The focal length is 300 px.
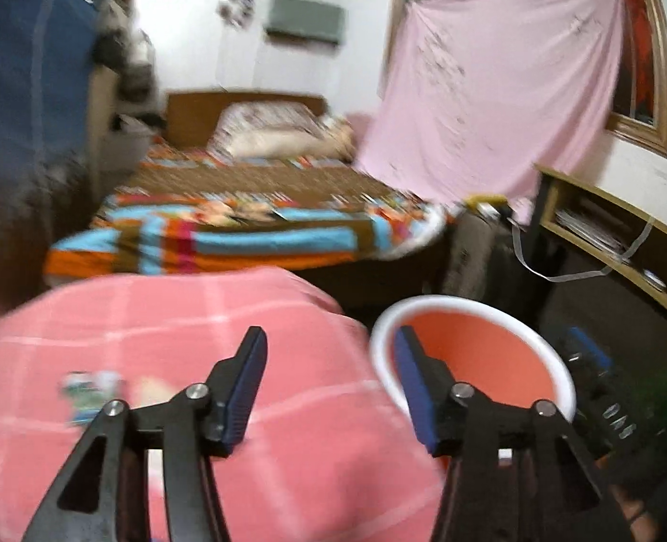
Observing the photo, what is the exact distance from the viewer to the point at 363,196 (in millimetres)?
1182

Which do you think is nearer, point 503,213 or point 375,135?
point 503,213

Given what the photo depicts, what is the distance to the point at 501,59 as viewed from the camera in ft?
2.755

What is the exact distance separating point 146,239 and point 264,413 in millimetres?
518

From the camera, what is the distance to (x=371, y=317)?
847 mm

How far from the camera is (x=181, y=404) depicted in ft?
0.225

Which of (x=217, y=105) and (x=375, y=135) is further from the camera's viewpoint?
(x=217, y=105)

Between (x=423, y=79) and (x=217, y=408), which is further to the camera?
(x=423, y=79)

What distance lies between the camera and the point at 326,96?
2.295 meters

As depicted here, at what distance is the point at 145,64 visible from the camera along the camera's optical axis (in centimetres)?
150.8

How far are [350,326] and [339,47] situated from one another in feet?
8.806

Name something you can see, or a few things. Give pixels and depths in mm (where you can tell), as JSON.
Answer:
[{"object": "small blurred wrapper", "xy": [87, 389]}, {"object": "pink checked cloth", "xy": [165, 329], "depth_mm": 219}]

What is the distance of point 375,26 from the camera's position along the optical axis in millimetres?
1538

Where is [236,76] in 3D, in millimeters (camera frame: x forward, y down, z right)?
(1926, -1586, -790)

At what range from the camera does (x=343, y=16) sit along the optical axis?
1.861 meters

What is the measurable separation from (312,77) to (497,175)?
1934 mm

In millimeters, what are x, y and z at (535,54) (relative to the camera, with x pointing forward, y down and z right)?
(688, -817, 786)

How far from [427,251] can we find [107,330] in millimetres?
800
